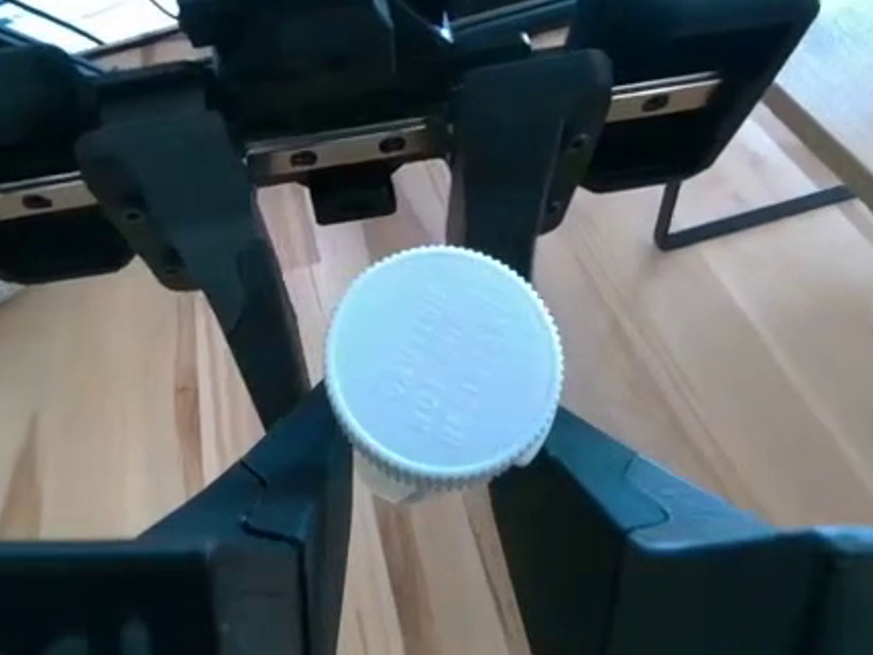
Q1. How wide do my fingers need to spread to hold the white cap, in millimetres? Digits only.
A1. 26

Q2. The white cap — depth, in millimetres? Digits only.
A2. 72

